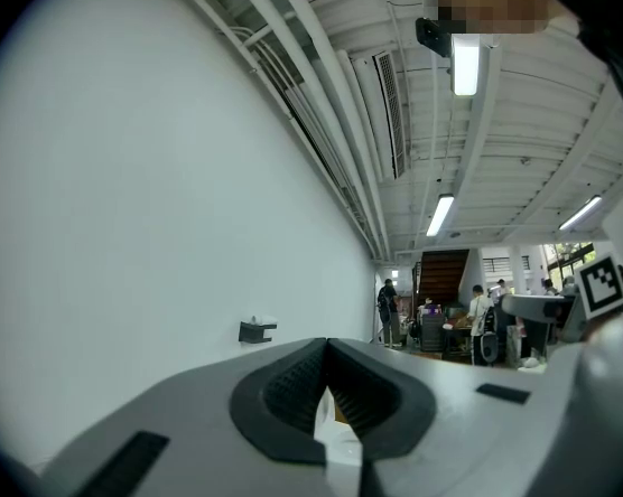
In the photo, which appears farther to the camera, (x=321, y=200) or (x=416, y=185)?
(x=416, y=185)

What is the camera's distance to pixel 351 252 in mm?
2643

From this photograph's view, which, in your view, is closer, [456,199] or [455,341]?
[456,199]

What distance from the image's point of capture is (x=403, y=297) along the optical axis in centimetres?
434.1

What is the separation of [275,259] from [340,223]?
1.421m

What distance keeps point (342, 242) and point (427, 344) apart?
316.6cm

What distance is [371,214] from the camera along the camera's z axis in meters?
2.410

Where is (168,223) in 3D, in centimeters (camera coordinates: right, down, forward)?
(-51.3, -9.2, 51.1)

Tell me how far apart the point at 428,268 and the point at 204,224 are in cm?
490.6

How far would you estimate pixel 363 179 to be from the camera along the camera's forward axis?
5.984ft

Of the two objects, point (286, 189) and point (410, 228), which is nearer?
point (286, 189)

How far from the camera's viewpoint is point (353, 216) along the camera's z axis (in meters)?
2.438

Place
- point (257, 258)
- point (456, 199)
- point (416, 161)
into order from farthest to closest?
point (456, 199), point (416, 161), point (257, 258)

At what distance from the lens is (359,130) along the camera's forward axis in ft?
3.874

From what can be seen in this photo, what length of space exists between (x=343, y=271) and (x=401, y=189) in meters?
1.522

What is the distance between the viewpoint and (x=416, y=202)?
247.2 cm

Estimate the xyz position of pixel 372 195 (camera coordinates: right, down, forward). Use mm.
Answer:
(754, -669, 1976)

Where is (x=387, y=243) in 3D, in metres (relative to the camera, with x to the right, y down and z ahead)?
(1.608, -0.112, 3.392)

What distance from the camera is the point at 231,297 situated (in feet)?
2.391

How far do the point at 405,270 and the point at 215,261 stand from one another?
16.097ft

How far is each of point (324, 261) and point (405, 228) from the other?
2.572 metres

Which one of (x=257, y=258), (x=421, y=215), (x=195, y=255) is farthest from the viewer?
(x=421, y=215)

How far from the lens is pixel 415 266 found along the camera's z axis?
4.111 m
